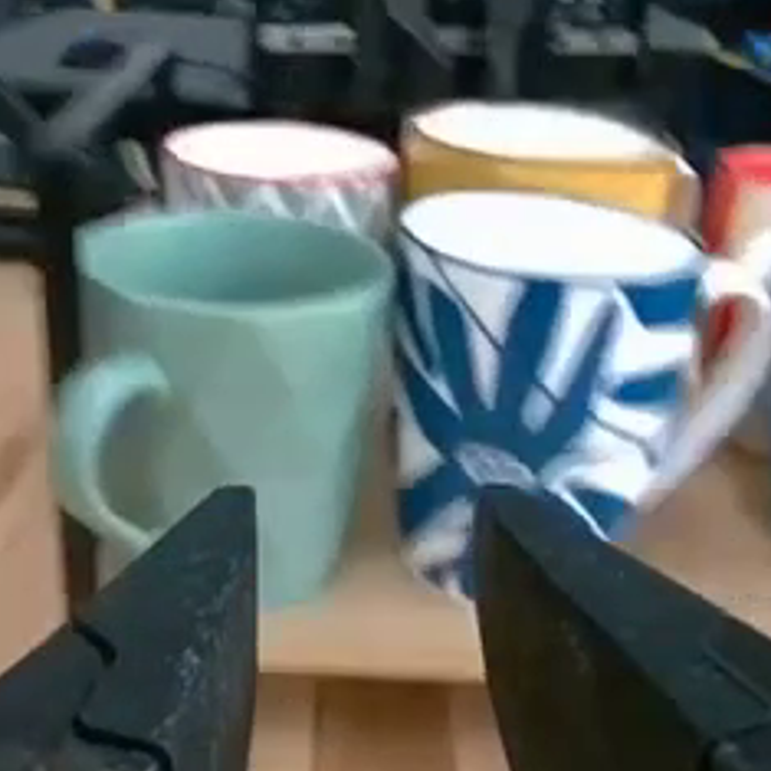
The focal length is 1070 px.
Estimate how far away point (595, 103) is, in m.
0.505
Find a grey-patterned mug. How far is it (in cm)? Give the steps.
Location: (267, 165)
Edge pixels: (162, 154), (392, 187)
Span in pixels = √((392 - 162)² + (187 - 154)²) = 232 px
True span ≈ 7.9 cm
Depth = focal length × true span / span in pixels = 1070 × 7.9 / 232 = 36.4 cm
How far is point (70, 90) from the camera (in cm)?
101.9
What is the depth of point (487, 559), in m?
0.101
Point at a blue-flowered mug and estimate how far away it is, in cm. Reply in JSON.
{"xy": [559, 293], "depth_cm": 26.1}
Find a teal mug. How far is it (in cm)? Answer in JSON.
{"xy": [214, 395], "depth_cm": 26.3}
